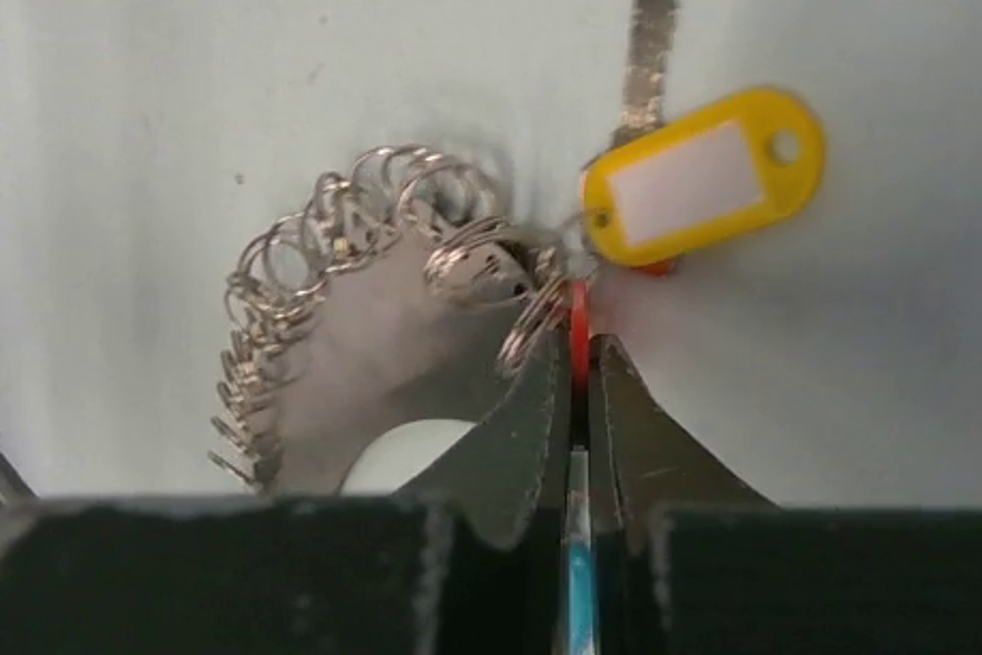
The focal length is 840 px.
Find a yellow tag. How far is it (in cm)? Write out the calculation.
Location: (734, 168)
Opposite edges: (682, 119), (727, 239)
Size in pixels = √((727 - 682)² + (239 - 119)²) = 128 px
True size ≈ 2.3 cm
Depth = focal length · true size / size in pixels = 840 · 2.3 / 128 = 15.1 cm
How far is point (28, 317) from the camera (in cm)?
45.5
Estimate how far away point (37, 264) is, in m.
0.43
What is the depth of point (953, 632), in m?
0.03
